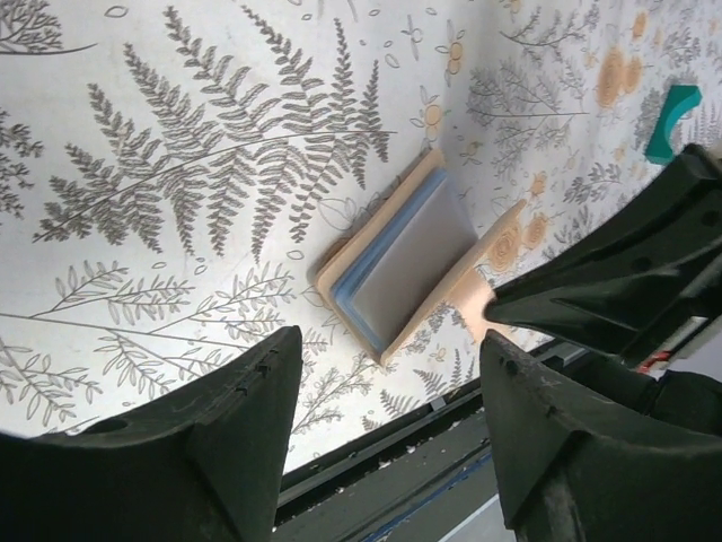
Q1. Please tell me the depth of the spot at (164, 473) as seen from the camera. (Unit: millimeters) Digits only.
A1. 62

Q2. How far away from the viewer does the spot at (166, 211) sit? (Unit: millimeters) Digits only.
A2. 190

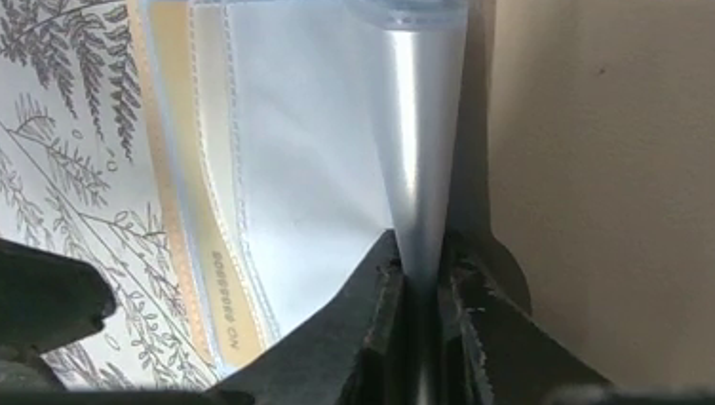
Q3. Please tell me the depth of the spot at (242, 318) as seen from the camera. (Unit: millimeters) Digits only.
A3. 199

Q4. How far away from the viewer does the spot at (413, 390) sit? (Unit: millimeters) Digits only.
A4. 132

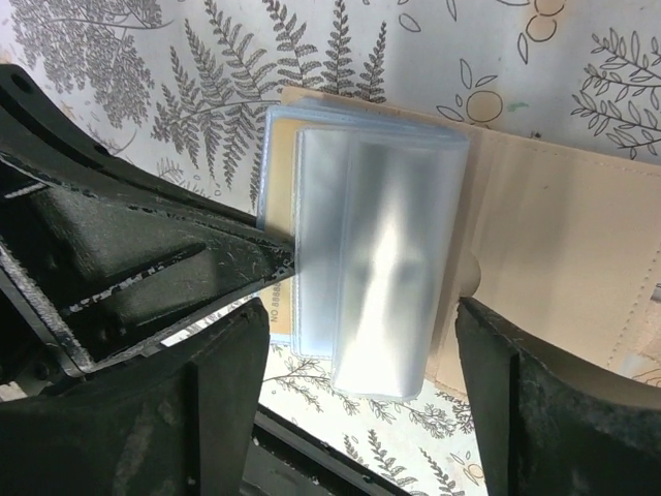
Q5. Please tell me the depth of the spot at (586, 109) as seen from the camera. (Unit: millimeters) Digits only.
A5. 136

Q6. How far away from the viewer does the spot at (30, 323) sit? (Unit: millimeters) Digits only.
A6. 145

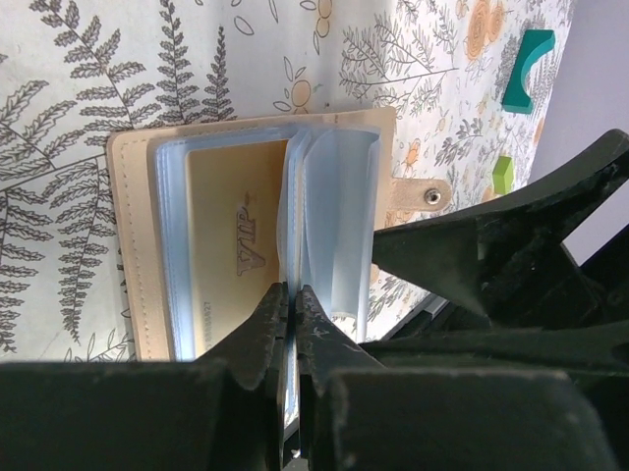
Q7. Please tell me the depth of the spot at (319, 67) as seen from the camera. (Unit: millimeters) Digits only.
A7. 185

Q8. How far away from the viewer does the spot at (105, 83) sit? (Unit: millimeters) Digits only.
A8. 113

